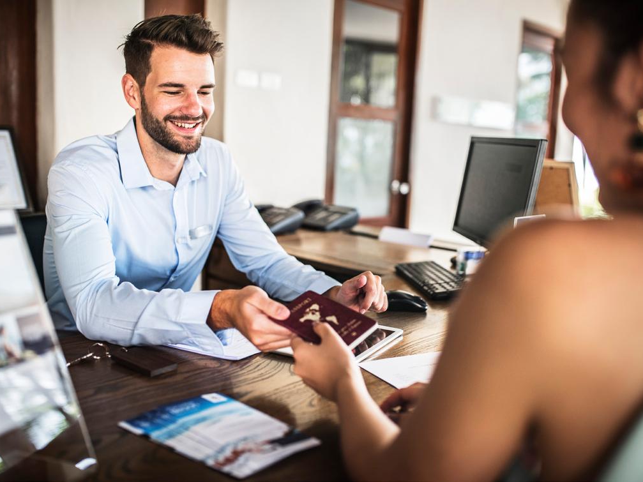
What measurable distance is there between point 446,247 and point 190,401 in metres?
2.04

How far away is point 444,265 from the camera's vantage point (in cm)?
246

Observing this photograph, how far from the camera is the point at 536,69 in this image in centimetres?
626

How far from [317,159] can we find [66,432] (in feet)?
10.8

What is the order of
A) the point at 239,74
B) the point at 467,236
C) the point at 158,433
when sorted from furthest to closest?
the point at 239,74 > the point at 467,236 > the point at 158,433

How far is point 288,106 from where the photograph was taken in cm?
380

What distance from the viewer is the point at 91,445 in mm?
917

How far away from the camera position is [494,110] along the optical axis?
548 centimetres

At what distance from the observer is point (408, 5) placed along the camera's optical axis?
4.67 meters

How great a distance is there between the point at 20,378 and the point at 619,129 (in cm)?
83

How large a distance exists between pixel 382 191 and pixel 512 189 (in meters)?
2.66

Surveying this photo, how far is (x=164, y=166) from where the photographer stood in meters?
1.99

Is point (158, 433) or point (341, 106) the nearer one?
point (158, 433)

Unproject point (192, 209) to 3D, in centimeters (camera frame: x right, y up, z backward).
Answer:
(-42, 10, -205)

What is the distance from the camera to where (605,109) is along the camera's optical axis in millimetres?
734

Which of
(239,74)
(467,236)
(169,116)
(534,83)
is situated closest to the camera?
(169,116)

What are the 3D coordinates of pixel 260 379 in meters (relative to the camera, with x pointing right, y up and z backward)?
(-0.12, -0.27, -1.22)

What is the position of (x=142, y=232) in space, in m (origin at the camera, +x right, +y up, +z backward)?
(-0.54, 0.03, -1.89)

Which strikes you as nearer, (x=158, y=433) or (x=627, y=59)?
(x=627, y=59)

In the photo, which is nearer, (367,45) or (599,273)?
(599,273)

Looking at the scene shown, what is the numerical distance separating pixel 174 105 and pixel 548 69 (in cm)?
537

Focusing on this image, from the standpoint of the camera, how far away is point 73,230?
1575mm

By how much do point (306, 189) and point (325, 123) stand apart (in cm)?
46
